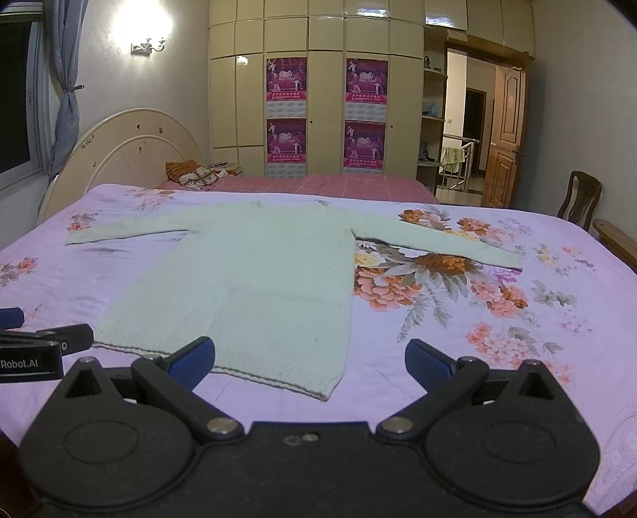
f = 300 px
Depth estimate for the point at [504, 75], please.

about 86.7 in

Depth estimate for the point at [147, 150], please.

about 66.2 in

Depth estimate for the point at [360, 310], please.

about 16.7 in

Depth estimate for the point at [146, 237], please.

about 24.3 in

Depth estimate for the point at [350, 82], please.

about 90.4 in

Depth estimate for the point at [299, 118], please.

about 99.2 in

